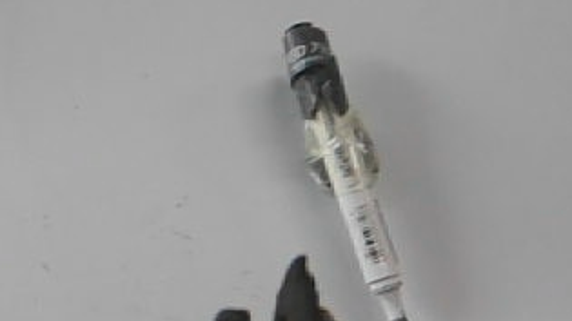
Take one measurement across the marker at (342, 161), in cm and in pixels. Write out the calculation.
True span ~ 12.1 cm
Edges: (287, 31), (402, 300)
Span in pixels = sqrt((402 - 287)**2 + (300 - 31)**2) = 293 px
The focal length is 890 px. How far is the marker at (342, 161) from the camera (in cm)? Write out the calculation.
Depth = focal length * true span / span in pixels = 890 * 12.1 / 293 = 36.8 cm
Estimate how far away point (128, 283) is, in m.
0.375
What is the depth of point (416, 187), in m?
0.384
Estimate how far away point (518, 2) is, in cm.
40.4
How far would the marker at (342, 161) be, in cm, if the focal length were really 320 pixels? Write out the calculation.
Depth = focal length * true span / span in pixels = 320 * 12.1 / 293 = 13.2 cm
